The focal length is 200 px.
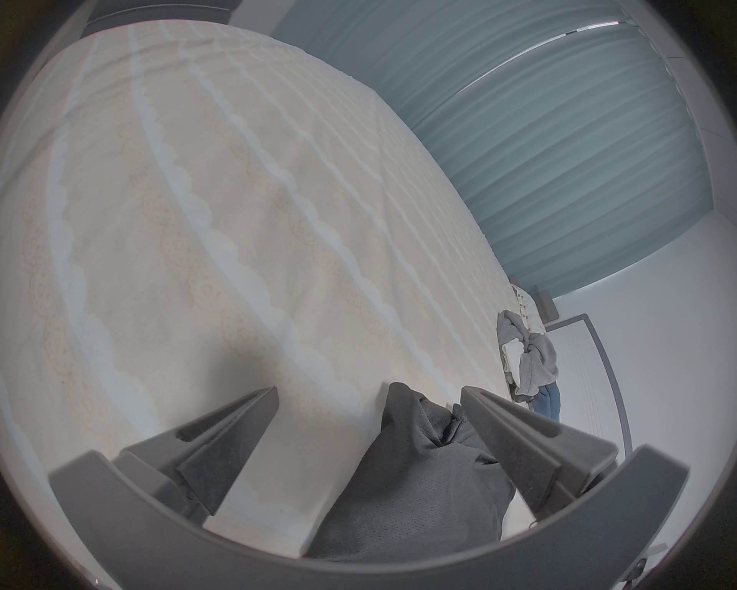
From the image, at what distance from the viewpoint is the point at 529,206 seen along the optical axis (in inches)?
41.36

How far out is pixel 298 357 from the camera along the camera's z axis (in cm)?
10.3

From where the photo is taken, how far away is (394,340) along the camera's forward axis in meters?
0.160

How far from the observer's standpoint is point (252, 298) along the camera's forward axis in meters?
0.097

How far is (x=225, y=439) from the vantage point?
48 mm

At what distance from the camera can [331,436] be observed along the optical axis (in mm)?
96

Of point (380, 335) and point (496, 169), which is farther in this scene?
point (496, 169)

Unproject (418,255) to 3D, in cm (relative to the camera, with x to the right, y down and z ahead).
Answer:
(6.5, -5.1, 24.8)

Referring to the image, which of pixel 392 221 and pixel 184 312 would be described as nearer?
pixel 184 312

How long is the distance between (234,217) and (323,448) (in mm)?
142

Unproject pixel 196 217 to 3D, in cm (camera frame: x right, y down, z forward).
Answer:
(-9.5, -4.3, 8.6)

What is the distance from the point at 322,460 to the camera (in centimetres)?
8.7

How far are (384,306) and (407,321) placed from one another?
0.030 m

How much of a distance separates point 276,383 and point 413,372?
0.115 metres

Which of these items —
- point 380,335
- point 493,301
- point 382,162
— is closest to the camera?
point 380,335

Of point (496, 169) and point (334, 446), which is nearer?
point (334, 446)

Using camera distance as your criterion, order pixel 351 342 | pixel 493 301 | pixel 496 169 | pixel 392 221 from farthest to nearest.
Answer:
pixel 496 169 > pixel 493 301 > pixel 392 221 > pixel 351 342

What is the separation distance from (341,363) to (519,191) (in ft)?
5.089

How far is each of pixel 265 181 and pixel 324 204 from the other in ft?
0.173

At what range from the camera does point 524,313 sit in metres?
0.948

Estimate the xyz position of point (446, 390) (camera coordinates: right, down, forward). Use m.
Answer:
(0.084, 0.099, 0.188)

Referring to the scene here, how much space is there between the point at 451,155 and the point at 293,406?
1503 millimetres

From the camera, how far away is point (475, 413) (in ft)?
0.249
